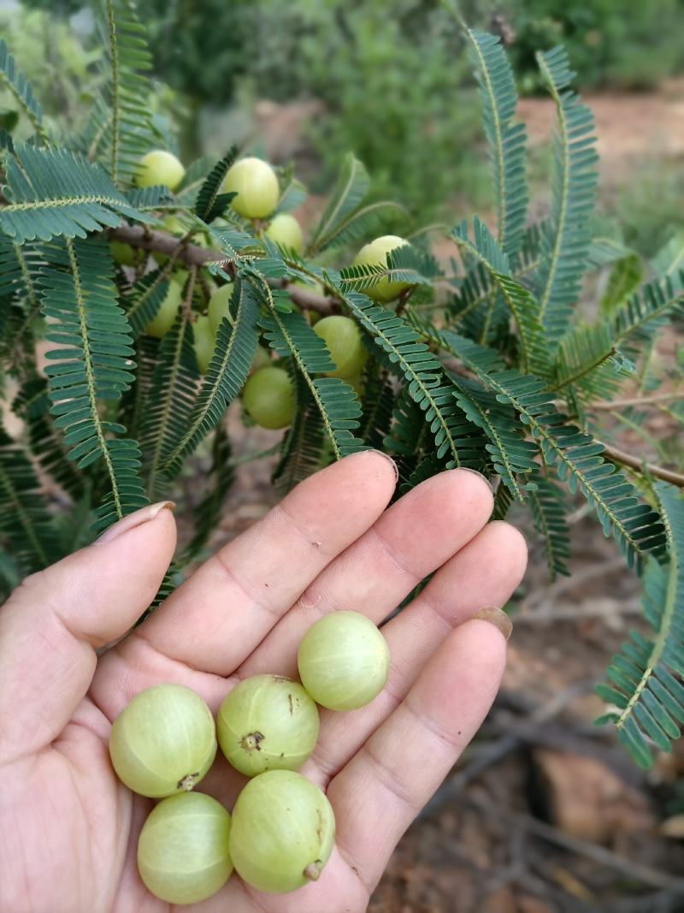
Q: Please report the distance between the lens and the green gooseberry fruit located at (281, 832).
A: In this image, the depth of the green gooseberry fruit located at (281, 832) is roughly 22.0 centimeters.
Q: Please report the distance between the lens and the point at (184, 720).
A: In this image, the depth of the point at (184, 720) is roughly 23.1 centimeters.
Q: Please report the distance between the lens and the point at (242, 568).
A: In this image, the depth of the point at (242, 568) is roughly 26.1 centimeters.
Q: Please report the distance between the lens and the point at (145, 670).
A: In this image, the depth of the point at (145, 670) is roughly 25.1 centimeters.
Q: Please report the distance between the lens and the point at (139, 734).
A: In this image, the depth of the point at (139, 734) is roughly 22.9 centimeters.
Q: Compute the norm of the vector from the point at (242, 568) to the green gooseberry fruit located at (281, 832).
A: The direct distance between the point at (242, 568) and the green gooseberry fruit located at (281, 832) works out to 6.8 centimeters.
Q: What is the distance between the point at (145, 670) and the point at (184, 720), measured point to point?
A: In the real scene, the point at (145, 670) and the point at (184, 720) are separated by 2.4 centimeters, point to point.
